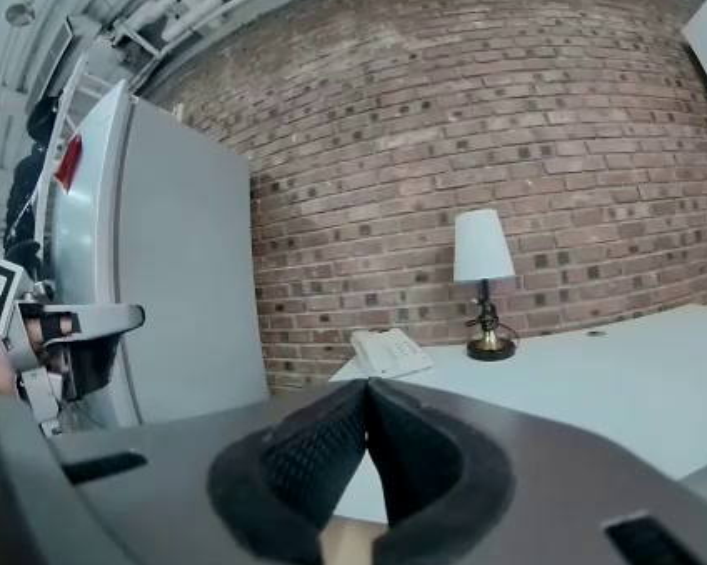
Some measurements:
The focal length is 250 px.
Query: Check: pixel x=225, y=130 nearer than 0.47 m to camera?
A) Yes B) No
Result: B) No
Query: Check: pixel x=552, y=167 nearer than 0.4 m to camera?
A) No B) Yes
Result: A) No
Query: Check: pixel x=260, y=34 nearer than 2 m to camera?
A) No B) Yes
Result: B) Yes
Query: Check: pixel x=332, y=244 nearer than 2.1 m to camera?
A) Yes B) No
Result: A) Yes
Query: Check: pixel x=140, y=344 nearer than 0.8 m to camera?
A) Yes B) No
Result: A) Yes
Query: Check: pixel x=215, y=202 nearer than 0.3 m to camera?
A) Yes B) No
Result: B) No
